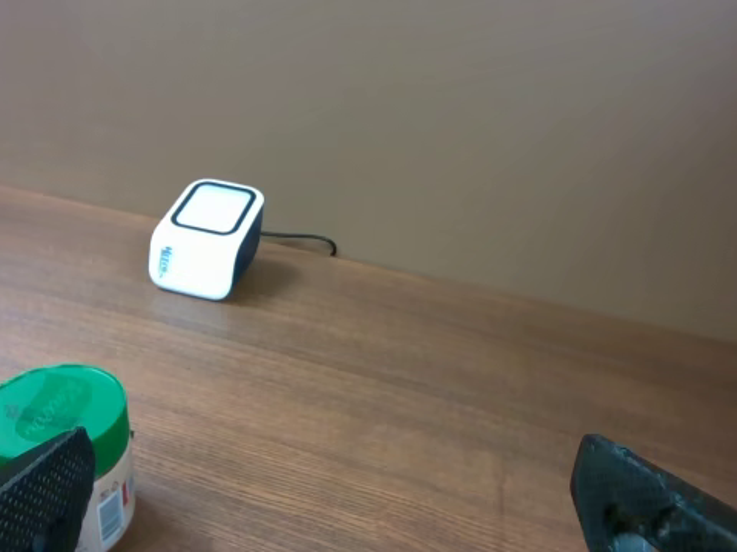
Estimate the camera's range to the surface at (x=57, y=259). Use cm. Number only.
51.6
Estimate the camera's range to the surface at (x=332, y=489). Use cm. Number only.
31.6
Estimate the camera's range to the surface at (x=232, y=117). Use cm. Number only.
59.5
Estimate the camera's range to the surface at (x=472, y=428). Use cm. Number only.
39.7
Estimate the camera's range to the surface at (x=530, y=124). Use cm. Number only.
55.3
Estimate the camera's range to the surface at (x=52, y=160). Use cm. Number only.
65.4
